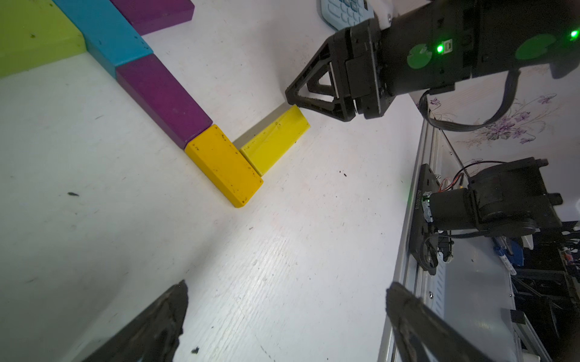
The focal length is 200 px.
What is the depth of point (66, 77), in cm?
12.5
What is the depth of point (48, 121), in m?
0.116
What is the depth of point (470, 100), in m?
0.505
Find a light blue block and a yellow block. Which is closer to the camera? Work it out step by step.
Light blue block: pixel (115, 44), depth ~ 13.3 cm
Yellow block: pixel (214, 154), depth ~ 15.5 cm
Comparison: 13.3 < 15.5
Closer: light blue block
